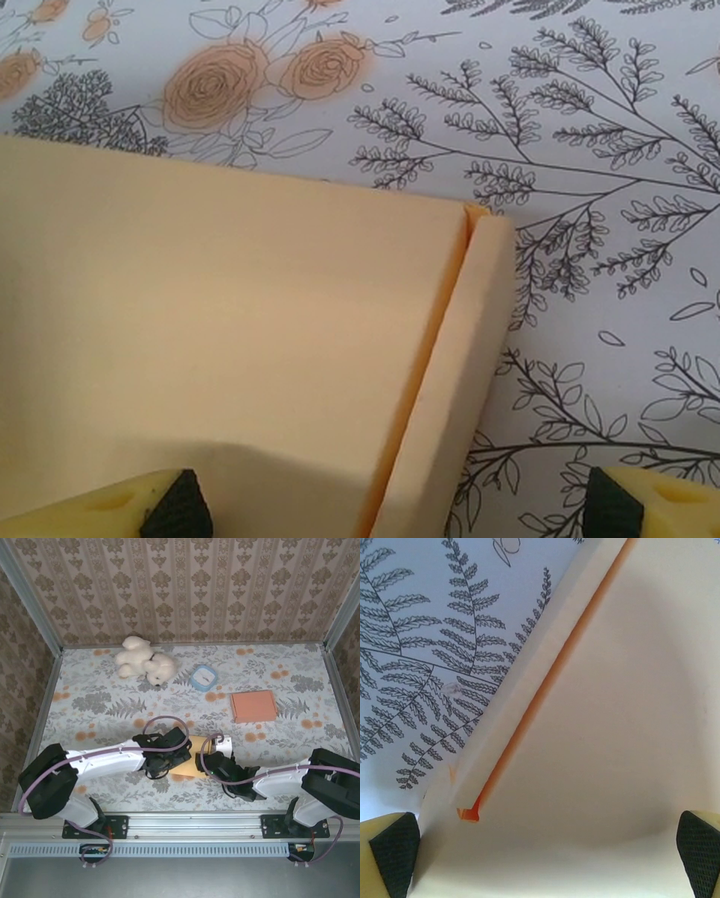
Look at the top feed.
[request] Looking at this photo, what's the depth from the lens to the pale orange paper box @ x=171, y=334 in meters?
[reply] Roughly 0.111 m
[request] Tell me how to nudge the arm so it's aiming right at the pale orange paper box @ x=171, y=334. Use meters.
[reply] 0.042 m to the left / 0.014 m up
